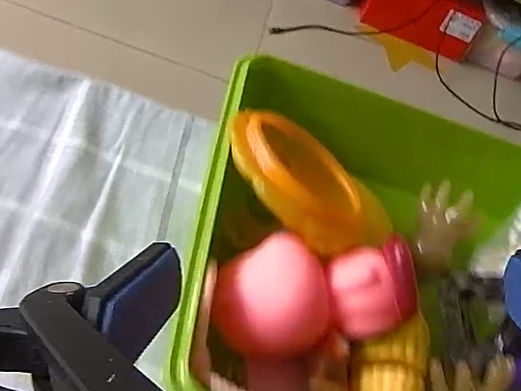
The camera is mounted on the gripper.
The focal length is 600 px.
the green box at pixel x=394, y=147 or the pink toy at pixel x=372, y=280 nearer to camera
The pink toy
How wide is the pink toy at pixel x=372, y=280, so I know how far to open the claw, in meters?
0.040 meters
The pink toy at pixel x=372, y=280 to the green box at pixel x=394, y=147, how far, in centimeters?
14.5 centimeters
